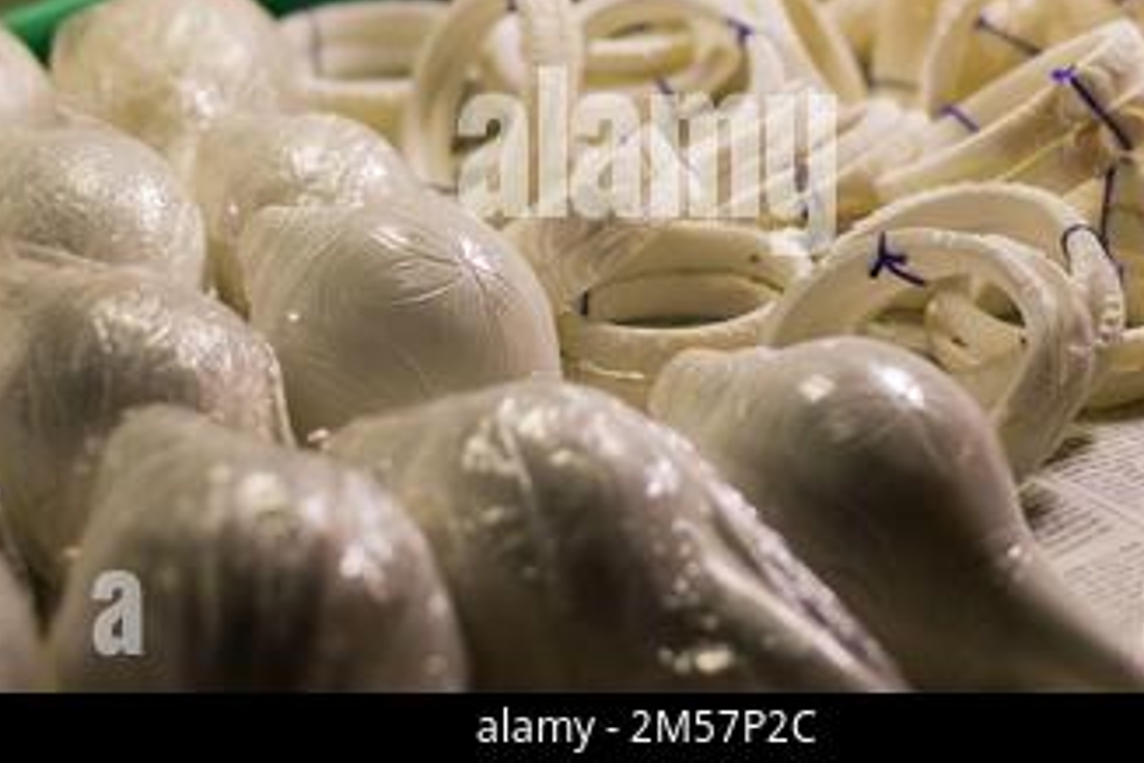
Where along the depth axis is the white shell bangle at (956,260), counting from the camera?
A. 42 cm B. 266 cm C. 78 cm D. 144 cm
C. 78 cm

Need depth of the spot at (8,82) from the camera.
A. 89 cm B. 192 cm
A. 89 cm

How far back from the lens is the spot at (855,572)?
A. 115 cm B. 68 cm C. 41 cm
B. 68 cm

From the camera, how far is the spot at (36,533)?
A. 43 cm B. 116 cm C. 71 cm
C. 71 cm

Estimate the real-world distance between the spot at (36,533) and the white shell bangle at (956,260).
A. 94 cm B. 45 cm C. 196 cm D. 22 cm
D. 22 cm

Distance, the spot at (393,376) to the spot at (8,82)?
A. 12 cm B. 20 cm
B. 20 cm

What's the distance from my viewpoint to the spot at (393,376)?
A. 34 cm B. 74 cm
B. 74 cm

